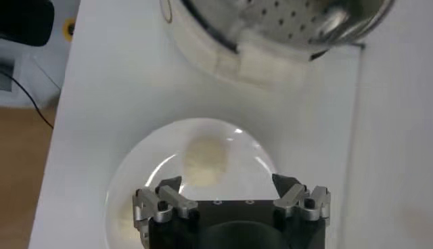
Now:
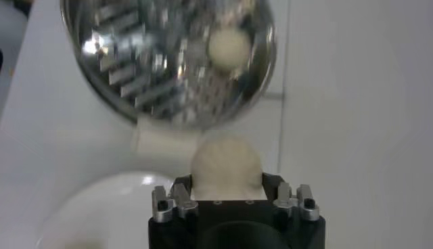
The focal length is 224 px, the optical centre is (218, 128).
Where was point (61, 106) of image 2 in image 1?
[128, 43]
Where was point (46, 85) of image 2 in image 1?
[112, 19]
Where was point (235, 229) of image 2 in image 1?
on the gripper
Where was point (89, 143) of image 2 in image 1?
[156, 87]
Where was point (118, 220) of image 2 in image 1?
[185, 172]
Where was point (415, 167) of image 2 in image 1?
out of view
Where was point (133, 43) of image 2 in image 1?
out of view
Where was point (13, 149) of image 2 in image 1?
[81, 86]
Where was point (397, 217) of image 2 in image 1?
out of view
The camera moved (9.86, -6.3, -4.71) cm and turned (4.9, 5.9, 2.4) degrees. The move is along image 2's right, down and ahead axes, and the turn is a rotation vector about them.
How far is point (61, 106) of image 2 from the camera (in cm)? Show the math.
Match in image 1: (128, 43)
Lens distortion: small
With the camera's turn undone = (128, 43) rotated by (-4.9, -5.9, -2.4) degrees = (100, 65)
Parallax in y = 65 − 106 = -41 px
Pixels from centre = 65 − 128 = -63 px
Depth = (focal length × move down − pixels from centre × move ahead) ÷ parallax = (224 × (-6.3) − (-63) × (-4.71)) ÷ (-41) = (-1411.2 − 296.73) ÷ (-41) = -1707.93 ÷ (-41) = 41.7 cm
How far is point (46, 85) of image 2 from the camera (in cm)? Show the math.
Match in image 1: (112, 19)
Lens distortion: small
With the camera's turn undone = (112, 19) rotated by (-4.9, -5.9, -2.4) degrees = (83, 41)
Parallax in y = 41 − 85 = -44 px
Pixels from centre = 41 − 128 = -87 px
Depth = (focal length × move down − pixels from centre × move ahead) ÷ parallax = (224 × (-6.3) − (-87) × (-4.71)) ÷ (-44) = (-1411.2 − 409.77) ÷ (-44) = -1820.97 ÷ (-44) = 41.4 cm
